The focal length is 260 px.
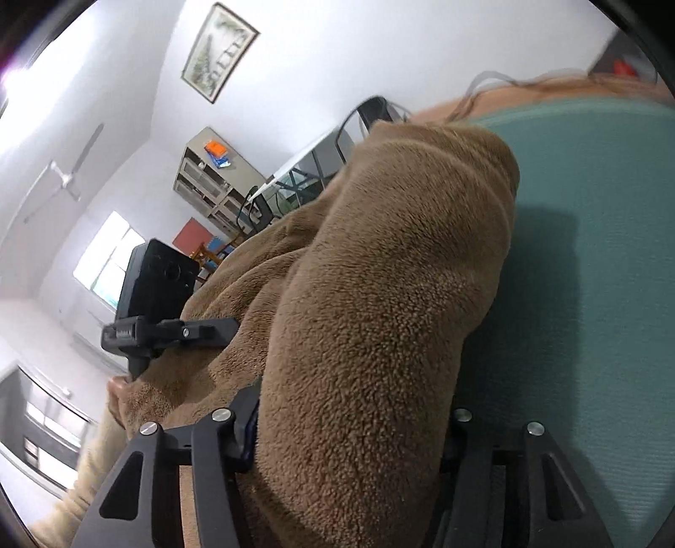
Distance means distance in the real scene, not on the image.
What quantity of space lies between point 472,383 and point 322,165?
7.843ft

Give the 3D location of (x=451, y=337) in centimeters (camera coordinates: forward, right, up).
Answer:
(7.4, 3.3, -1.2)

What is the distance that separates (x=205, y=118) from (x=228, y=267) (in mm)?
3411

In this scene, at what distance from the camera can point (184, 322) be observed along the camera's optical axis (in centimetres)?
14.1

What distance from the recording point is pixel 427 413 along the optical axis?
6.4 centimetres

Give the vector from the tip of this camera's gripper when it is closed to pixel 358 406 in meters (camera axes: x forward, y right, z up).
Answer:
(-0.068, 0.003, 0.009)

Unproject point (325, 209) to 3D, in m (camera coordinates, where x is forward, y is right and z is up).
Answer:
(0.193, -0.014, 0.068)

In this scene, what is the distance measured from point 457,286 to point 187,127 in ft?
13.18

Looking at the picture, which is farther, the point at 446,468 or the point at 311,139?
the point at 311,139

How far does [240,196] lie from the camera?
9.688 feet

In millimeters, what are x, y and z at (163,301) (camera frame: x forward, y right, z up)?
(193, -161, -4)

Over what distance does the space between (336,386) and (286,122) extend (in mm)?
2695

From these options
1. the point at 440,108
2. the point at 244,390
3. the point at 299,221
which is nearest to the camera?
the point at 244,390

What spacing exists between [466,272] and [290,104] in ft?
8.29

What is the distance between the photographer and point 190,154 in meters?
2.50

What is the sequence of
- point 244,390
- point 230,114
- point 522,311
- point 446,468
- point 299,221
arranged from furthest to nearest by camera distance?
point 230,114 → point 299,221 → point 522,311 → point 244,390 → point 446,468

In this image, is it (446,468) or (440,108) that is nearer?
(446,468)

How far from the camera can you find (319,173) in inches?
81.38

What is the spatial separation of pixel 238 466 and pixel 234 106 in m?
3.07

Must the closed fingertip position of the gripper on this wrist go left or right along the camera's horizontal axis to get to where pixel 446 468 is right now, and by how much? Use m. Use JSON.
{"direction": "right", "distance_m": 0.031}

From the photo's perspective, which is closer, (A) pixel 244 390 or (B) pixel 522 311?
(A) pixel 244 390

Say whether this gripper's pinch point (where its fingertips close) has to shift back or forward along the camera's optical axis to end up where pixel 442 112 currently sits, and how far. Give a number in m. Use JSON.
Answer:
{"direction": "forward", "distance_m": 0.238}

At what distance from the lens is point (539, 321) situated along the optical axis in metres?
0.11

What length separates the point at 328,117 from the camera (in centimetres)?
186.0

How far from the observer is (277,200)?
110.04 inches

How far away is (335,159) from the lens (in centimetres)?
207.1

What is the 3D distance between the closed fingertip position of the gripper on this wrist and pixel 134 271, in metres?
0.20
